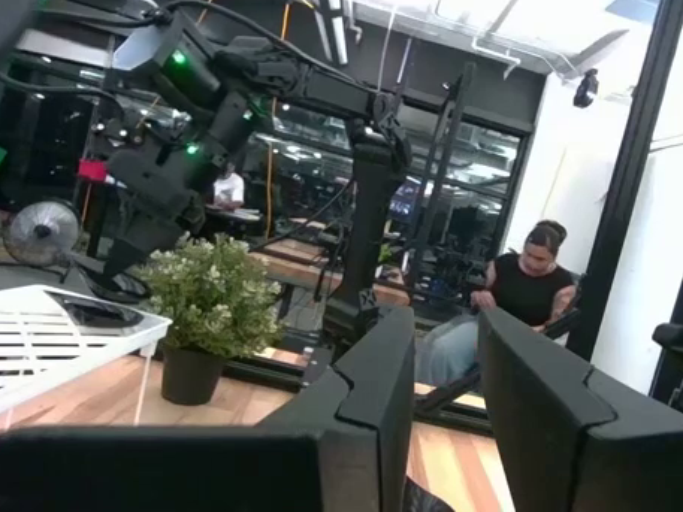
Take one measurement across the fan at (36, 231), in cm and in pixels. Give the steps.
Real span ≈ 47.0 cm
Edges: (28, 266), (44, 201)
Span in pixels = √((44 - 28)² + (266 - 201)²) = 67 px
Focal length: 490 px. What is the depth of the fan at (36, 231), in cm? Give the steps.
Depth = focal length × real span / span in pixels = 490 × 47.0 / 67 = 343.7 cm
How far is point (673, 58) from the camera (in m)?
0.73
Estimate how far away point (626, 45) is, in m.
3.70
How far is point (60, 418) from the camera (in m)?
0.52
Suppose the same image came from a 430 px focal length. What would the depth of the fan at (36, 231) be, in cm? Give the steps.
Depth = focal length × real span / span in pixels = 430 × 47.0 / 67 = 301.6 cm
